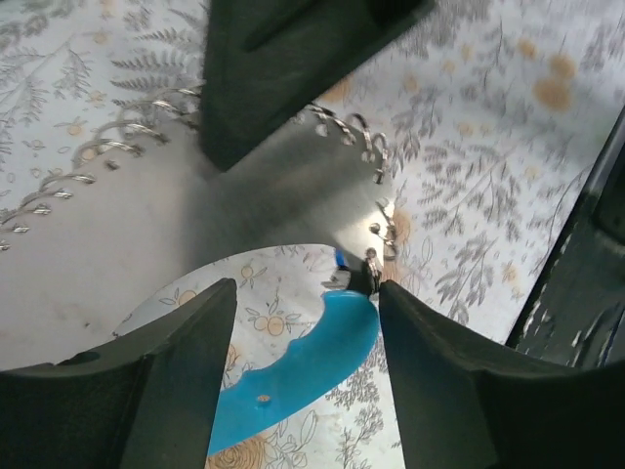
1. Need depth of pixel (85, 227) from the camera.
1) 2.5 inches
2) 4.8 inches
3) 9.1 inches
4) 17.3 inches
2) 4.8 inches
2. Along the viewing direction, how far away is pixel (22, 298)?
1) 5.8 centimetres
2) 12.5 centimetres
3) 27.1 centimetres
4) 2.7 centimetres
2) 12.5 centimetres
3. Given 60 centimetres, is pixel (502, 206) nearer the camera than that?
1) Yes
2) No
1) Yes
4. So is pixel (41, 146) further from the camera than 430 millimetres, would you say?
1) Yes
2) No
2) No
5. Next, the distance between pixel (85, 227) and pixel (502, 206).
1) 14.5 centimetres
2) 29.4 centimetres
2) 29.4 centimetres
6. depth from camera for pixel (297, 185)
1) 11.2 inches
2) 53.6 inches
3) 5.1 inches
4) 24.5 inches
3) 5.1 inches
